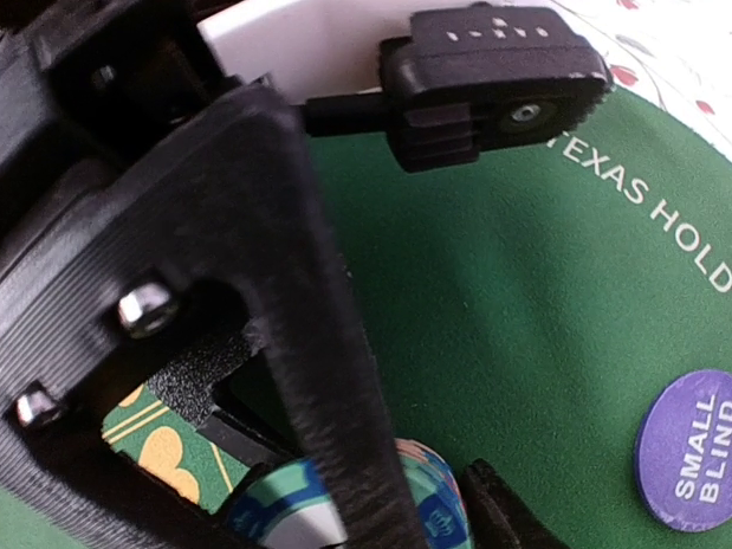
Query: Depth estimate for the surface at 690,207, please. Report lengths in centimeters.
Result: 10.7cm
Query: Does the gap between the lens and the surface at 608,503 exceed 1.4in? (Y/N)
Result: Y
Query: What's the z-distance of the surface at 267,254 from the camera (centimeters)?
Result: 3.9cm
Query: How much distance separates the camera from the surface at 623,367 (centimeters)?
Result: 9.6cm
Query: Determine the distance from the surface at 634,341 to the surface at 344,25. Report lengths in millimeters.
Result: 111mm
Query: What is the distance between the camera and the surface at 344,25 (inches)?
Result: 2.8in
